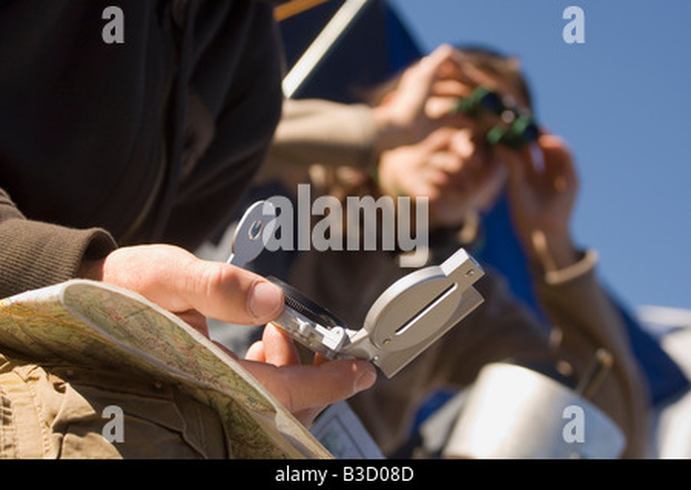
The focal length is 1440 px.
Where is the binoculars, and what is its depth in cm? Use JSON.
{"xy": [507, 115], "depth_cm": 168.1}
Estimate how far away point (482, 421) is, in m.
1.329
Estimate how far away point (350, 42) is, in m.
2.165
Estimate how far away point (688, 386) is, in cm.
208.8
